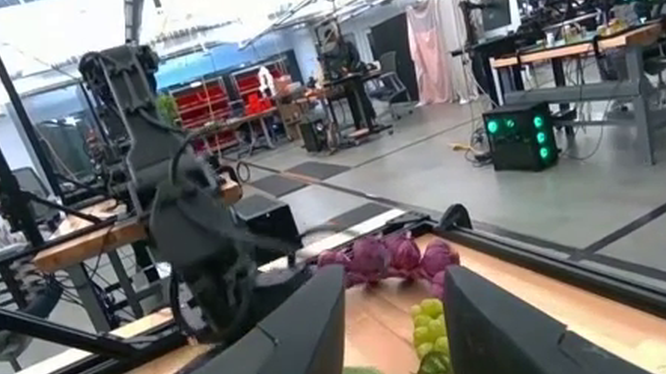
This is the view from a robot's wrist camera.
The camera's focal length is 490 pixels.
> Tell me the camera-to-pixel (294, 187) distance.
about 5.34 meters
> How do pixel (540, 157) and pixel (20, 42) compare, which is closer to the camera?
pixel (540, 157)
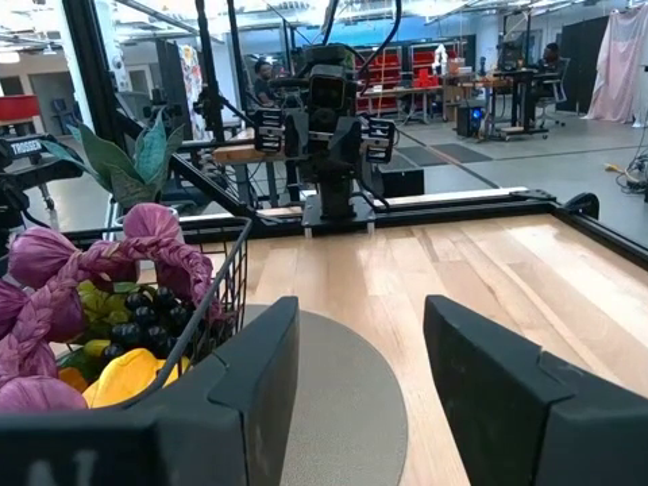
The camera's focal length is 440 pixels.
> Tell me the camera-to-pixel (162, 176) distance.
about 0.70 meters
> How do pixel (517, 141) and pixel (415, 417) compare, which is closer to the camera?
pixel (415, 417)
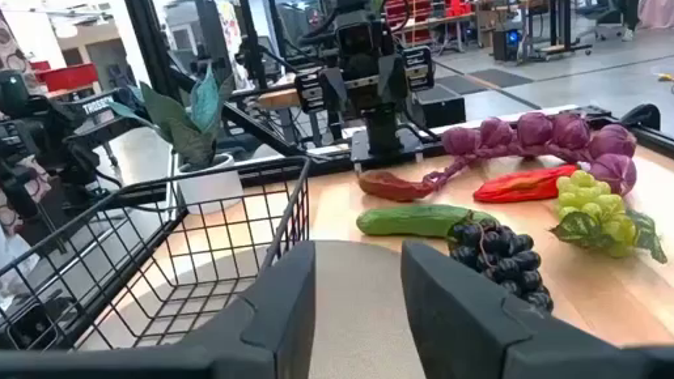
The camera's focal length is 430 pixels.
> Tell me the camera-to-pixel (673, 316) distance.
about 0.31 meters
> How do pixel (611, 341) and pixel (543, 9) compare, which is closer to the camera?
pixel (611, 341)
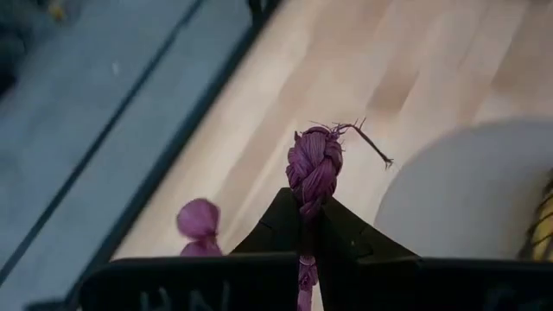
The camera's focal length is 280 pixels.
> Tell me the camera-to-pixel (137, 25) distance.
about 1.87 meters
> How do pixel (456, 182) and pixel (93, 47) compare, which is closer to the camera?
pixel (456, 182)
